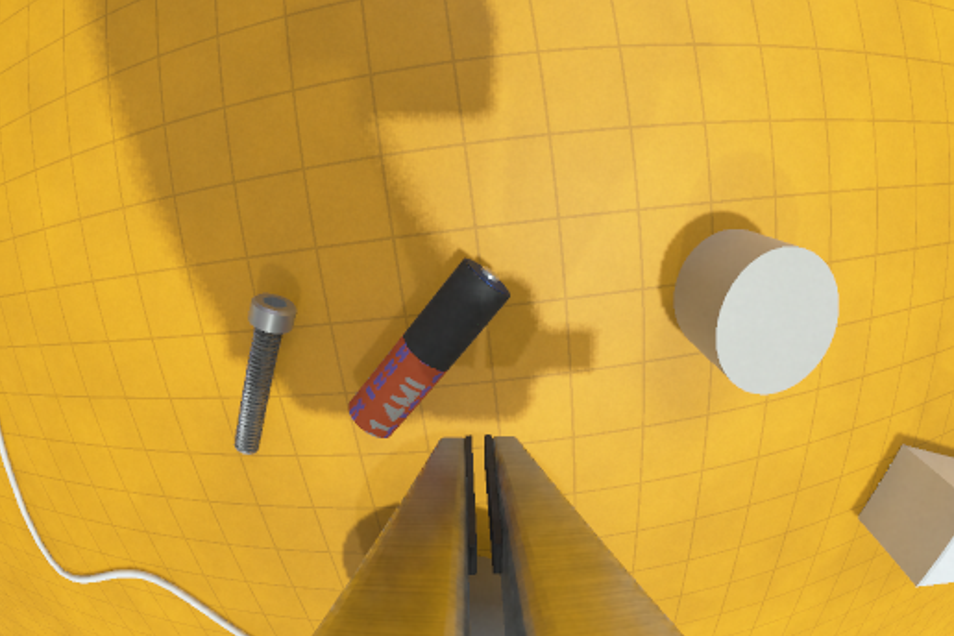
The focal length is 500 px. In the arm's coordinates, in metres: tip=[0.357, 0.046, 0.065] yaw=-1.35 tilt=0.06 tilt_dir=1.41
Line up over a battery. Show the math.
Battery: pixel (428, 348)
Going straight down, the gripper lands at: (479, 405)
Error right in the image ≈ -0.011 m
Error up in the image ≈ 0.022 m
Image right, in the arm's axes = (cos(yaw), sin(yaw)) = (cos(-1.35), sin(-1.35)) = (0.219, -0.976)
Image up, in the arm's axes = (-sin(yaw), cos(yaw)) = (0.976, 0.219)
Move = error right × image right + error up × image up = -0.011 × (0.219, -0.976) + 0.022 × (0.976, 0.219) = (0.019, 0.016) m
Target = tip + move = (0.357, 0.046) + (0.019, 0.016) = (0.376, 0.062) m
Length of the move = √(0.019² + 0.016²) = 0.025 m
Lined up before the move (within 0.02 m)? 0.025 ≥ 0.02, so no
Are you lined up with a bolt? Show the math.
Bolt: pixel (261, 365)
Going straight down, the gripper lands at: (479, 405)
Error right in the image ≈ -0.057 m
Error up in the image ≈ 0.015 m
Image right, in the arm's axes = (cos(yaw), sin(yaw)) = (cos(-1.35), sin(-1.35)) = (0.219, -0.976)
Image up, in the arm's axes = (-sin(yaw), cos(yaw)) = (0.976, 0.219)
Move = error right × image right + error up × image up = -0.057 × (0.219, -0.976) + 0.015 × (0.976, 0.219) = (0.002, 0.059) m
Target = tip + move = (0.357, 0.046) + (0.002, 0.059) = (0.359, 0.105) m
Length of the move = √(0.002² + 0.059²) = 0.059 m
Lined up (within 0.02 m)? 0.059 ≥ 0.02, so no
